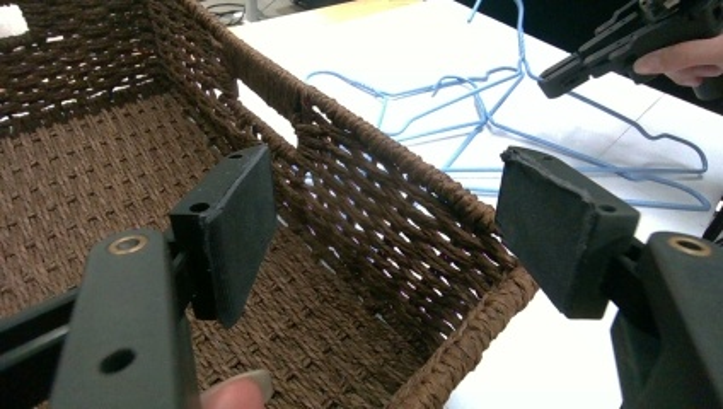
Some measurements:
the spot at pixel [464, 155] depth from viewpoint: 365 millimeters
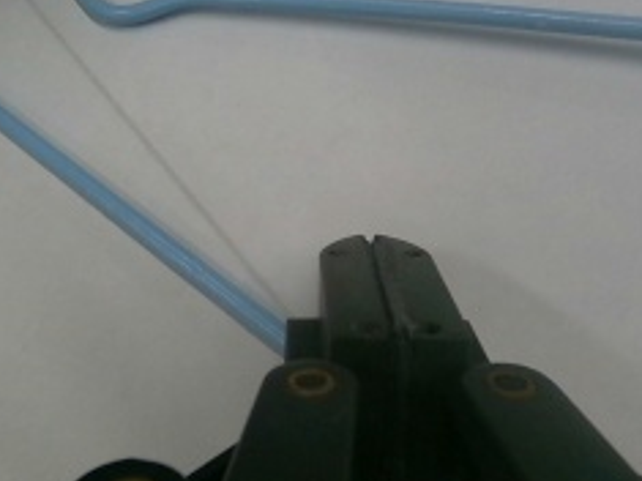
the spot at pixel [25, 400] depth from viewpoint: 117 millimeters
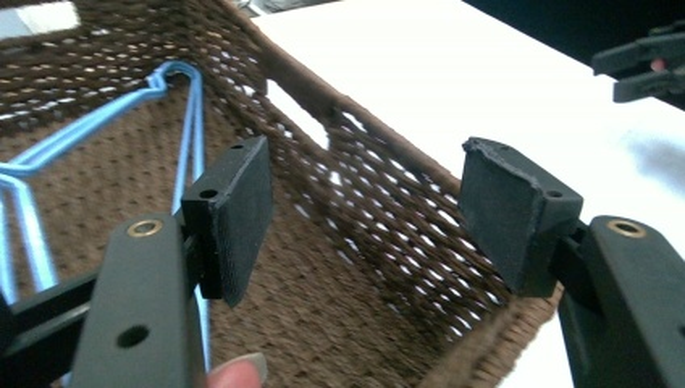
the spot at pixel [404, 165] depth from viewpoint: 189 millimeters
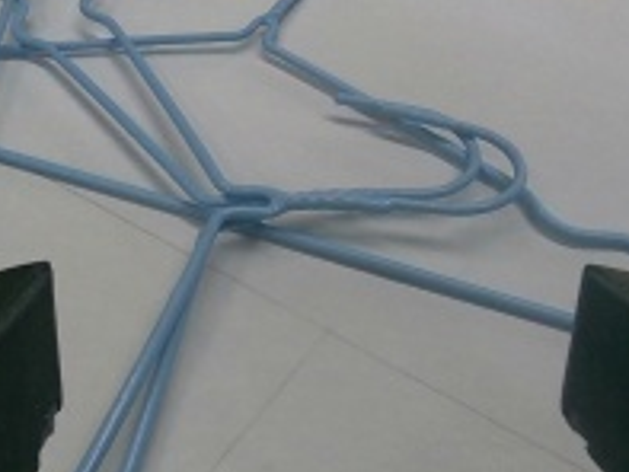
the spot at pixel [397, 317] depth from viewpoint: 209 millimeters
